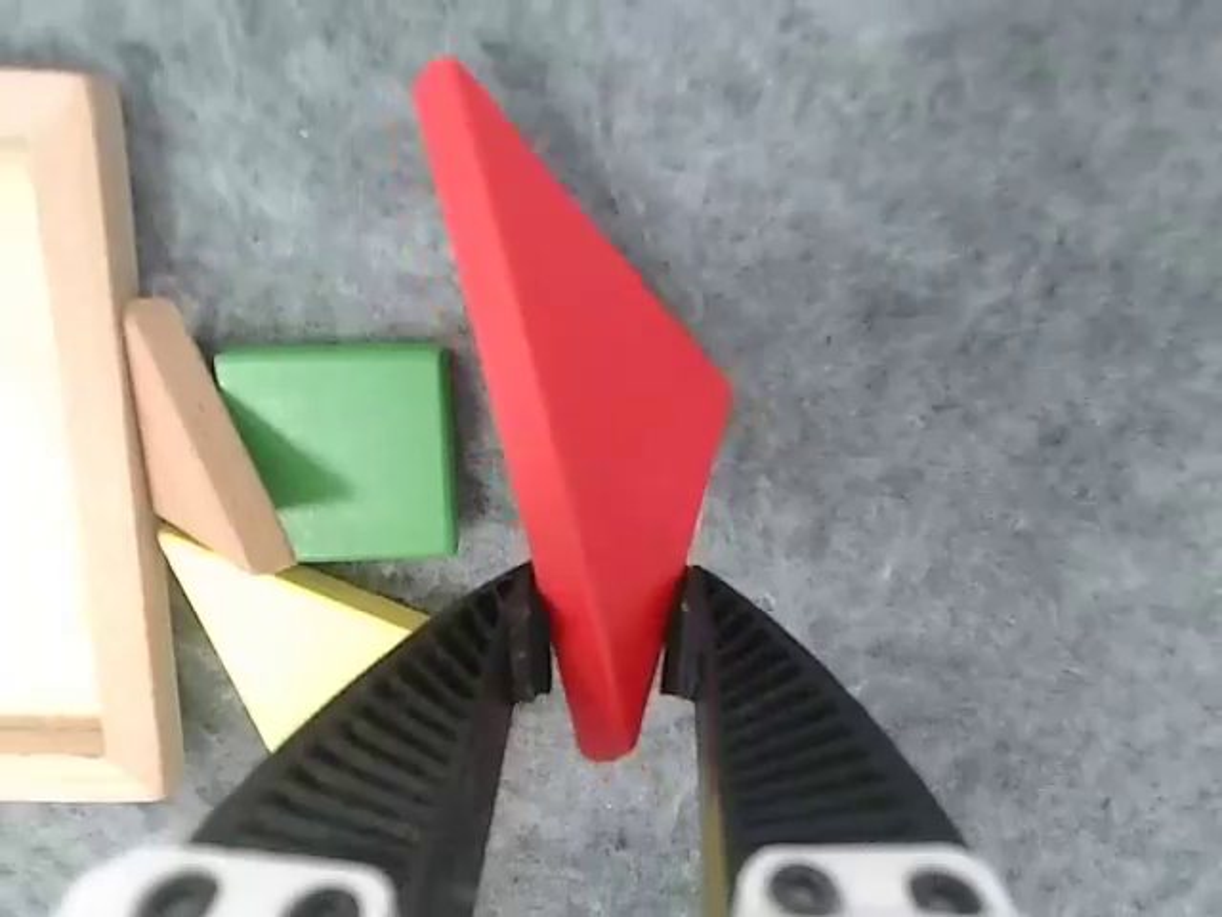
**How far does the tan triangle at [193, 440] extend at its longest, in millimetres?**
About 44 millimetres.

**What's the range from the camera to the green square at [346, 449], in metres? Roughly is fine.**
About 0.14 metres.

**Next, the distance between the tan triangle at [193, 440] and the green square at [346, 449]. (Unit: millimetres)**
About 22 millimetres.

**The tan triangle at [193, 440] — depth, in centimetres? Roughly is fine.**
About 13 centimetres.

